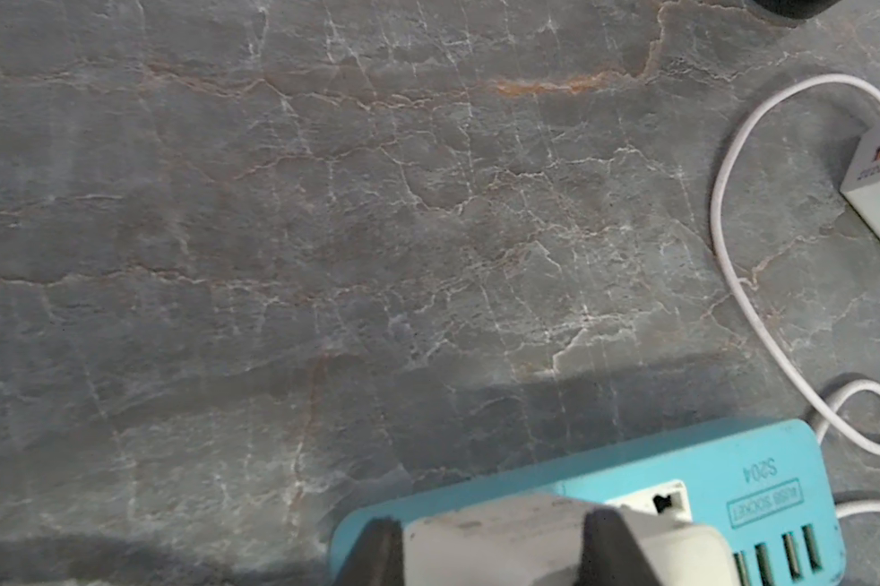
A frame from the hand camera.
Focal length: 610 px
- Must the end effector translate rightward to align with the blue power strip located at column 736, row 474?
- yes
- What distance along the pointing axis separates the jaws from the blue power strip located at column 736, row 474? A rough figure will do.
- 3 inches
